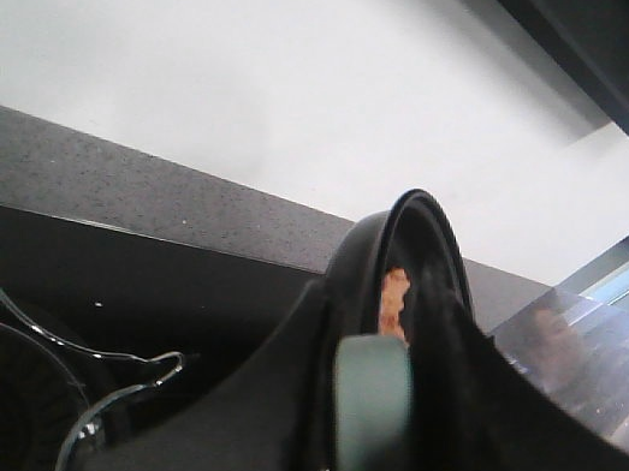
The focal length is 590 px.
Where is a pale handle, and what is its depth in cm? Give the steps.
Pixel: (373, 413)
Edge pixels: (334, 421), (409, 421)
Size in the image = 409 - 334 = 75 px
Physical size ≈ 1.1 cm
Distance from the camera = focal length · physical size / size in the image = 590 · 1.1 / 75 = 8.7 cm
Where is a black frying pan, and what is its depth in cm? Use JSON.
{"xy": [415, 256], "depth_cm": 24.5}
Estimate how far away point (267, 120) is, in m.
0.555
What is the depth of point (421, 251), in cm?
24.6
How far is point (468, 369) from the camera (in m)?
0.086
